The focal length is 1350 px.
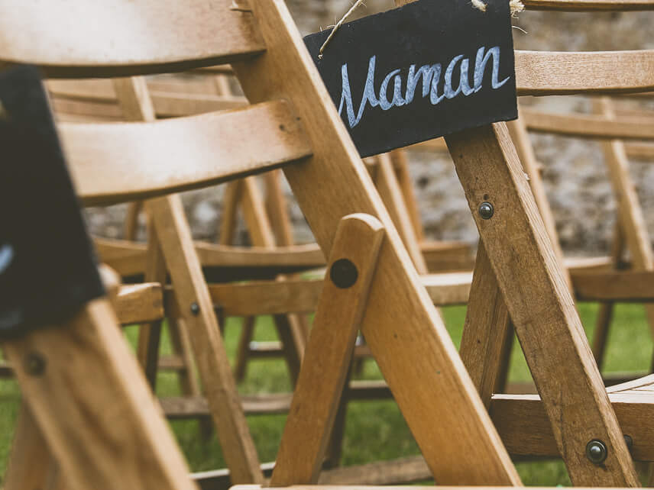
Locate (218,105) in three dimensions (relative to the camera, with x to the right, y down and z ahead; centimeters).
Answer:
(-30, -38, 364)

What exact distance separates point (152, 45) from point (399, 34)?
1.84 ft

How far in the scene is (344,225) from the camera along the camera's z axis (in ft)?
4.15

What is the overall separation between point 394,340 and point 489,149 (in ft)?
1.49

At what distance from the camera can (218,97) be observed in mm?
3741

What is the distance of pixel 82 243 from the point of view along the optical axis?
0.83 meters

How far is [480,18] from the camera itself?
1.65 m

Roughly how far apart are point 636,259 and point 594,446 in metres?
2.82

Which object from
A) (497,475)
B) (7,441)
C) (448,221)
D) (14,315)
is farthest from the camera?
(448,221)

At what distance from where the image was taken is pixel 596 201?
11146 millimetres

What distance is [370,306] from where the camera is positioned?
4.20 feet

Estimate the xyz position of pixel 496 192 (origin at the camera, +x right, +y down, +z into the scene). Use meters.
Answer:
(0.20, -0.06, 1.63)

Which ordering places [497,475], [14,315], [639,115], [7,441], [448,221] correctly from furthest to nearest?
[448,221] → [639,115] → [7,441] → [497,475] → [14,315]

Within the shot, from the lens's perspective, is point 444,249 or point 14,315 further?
point 444,249

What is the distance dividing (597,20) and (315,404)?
997 cm

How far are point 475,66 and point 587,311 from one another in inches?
234

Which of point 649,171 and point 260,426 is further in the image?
point 649,171

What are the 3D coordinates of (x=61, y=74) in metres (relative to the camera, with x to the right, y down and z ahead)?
(-0.22, -0.14, 1.11)

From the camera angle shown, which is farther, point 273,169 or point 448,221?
point 448,221

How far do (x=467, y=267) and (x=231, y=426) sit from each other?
208 centimetres

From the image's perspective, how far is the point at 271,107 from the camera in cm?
132

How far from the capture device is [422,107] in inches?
65.5

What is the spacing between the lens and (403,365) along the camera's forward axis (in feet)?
4.13
